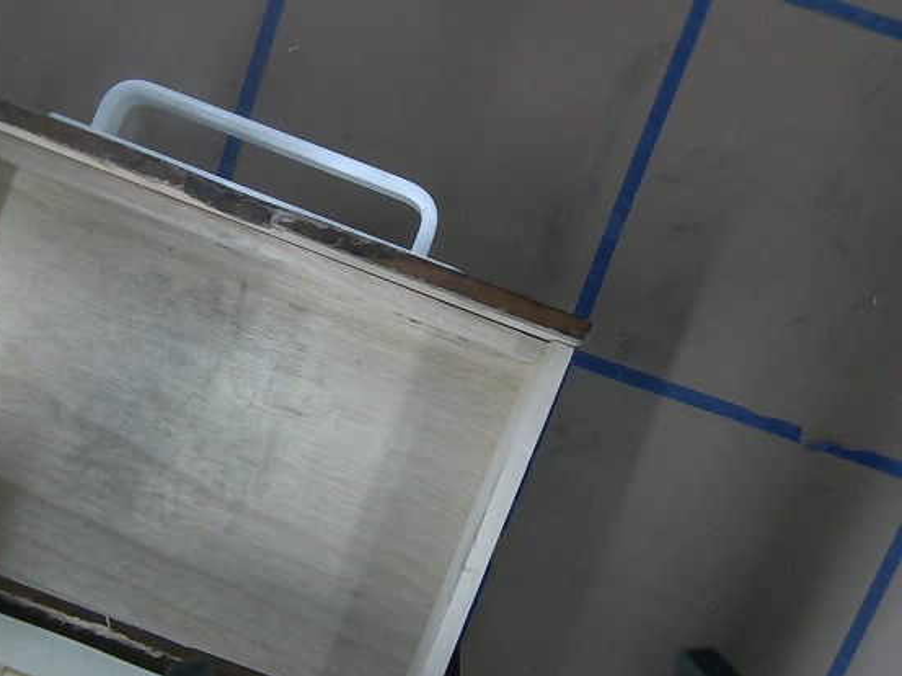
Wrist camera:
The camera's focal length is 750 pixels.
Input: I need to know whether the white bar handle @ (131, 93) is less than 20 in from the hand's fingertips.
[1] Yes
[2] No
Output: 1
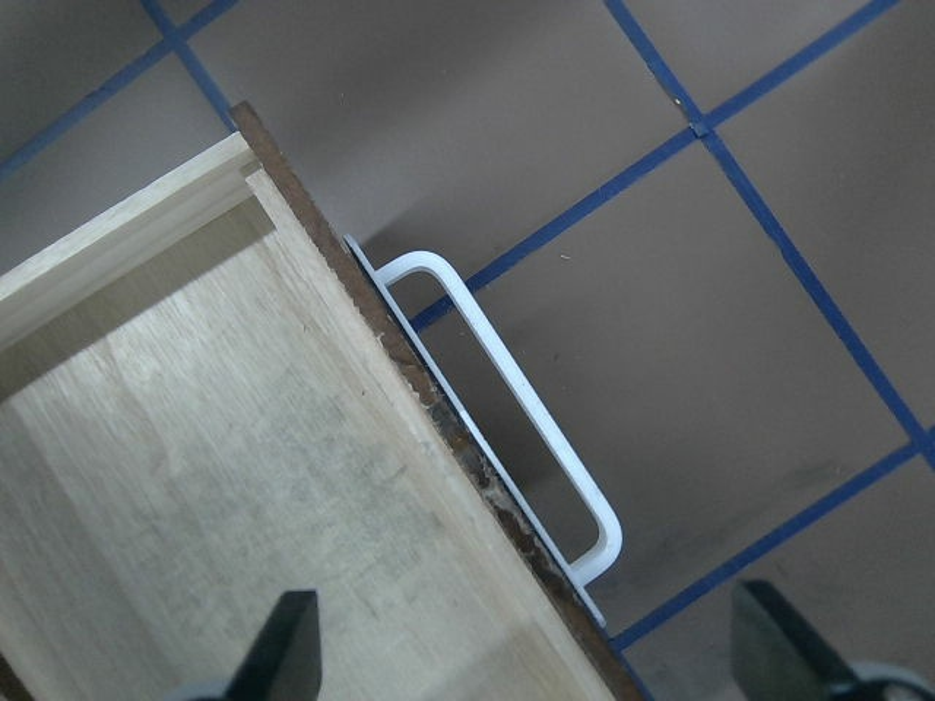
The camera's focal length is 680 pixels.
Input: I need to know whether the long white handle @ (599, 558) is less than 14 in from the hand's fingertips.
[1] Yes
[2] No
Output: 1
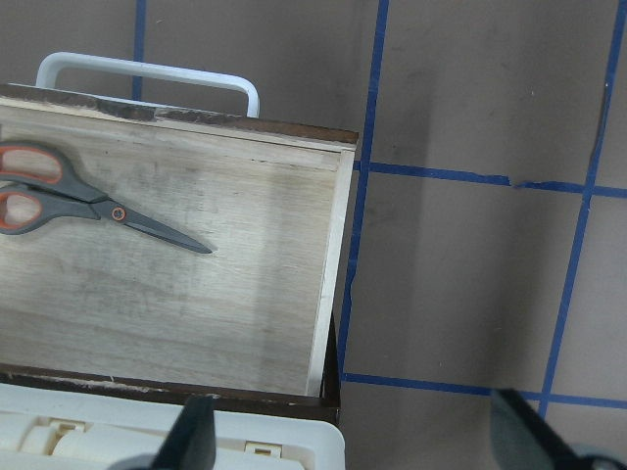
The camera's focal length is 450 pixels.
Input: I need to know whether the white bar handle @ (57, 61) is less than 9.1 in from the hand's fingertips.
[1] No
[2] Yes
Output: 1
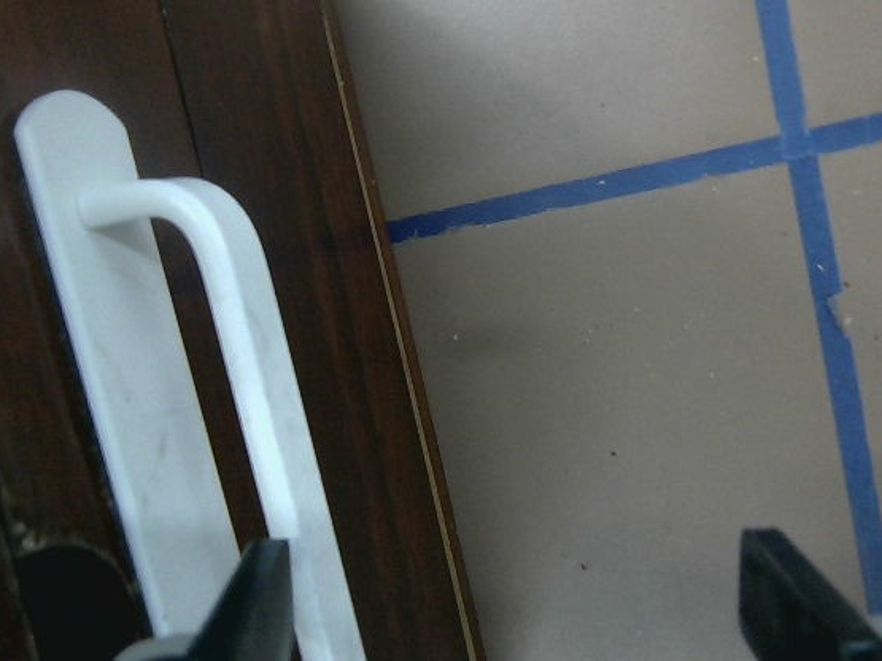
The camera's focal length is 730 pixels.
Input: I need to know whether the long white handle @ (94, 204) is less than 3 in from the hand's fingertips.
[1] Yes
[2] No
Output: 2
